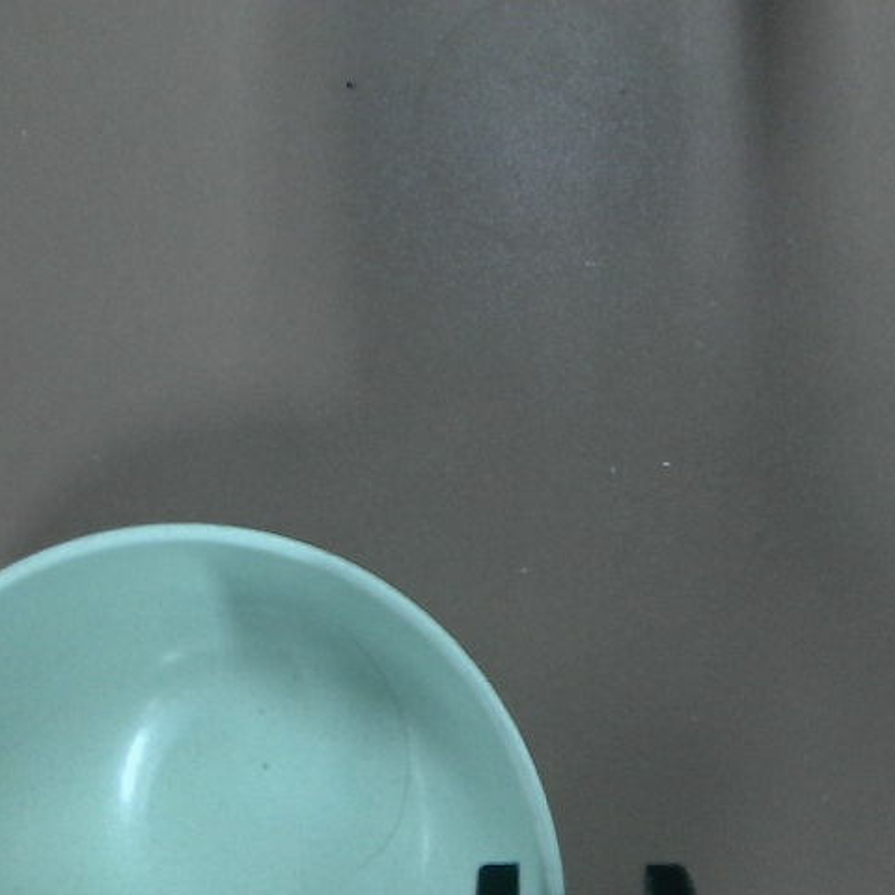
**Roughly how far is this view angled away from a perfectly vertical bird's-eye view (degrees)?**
8

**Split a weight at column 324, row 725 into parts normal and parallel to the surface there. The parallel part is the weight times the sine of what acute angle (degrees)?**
11

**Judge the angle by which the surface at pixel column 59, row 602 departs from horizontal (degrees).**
61

